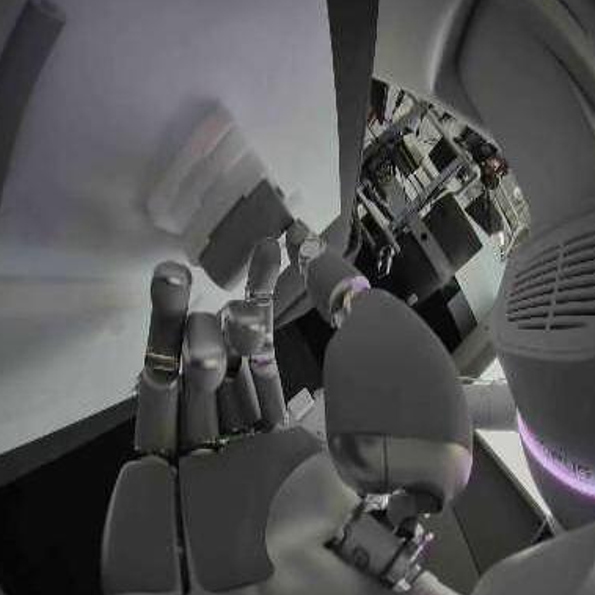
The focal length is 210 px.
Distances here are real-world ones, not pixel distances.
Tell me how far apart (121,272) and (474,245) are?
1.329 meters

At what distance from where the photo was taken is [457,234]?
0.931 metres

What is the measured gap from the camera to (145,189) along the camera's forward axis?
77mm

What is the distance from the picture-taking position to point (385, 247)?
1.179m

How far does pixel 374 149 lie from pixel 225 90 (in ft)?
3.795

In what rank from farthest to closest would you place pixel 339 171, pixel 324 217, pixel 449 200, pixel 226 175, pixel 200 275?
pixel 449 200
pixel 324 217
pixel 339 171
pixel 200 275
pixel 226 175

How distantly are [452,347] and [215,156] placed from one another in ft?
10.866

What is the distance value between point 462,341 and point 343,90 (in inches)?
130.16

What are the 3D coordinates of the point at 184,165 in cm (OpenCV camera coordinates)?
(-5.0, -4.8, 8.0)

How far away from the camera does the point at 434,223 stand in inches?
39.23

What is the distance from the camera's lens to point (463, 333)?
96.21 inches

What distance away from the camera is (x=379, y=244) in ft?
4.204

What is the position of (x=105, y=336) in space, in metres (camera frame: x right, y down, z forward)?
(-0.149, 0.023, 0.122)

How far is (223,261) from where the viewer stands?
0.121 meters

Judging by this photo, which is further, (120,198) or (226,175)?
(226,175)

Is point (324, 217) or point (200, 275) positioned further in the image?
point (324, 217)

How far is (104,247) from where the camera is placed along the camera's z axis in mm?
78
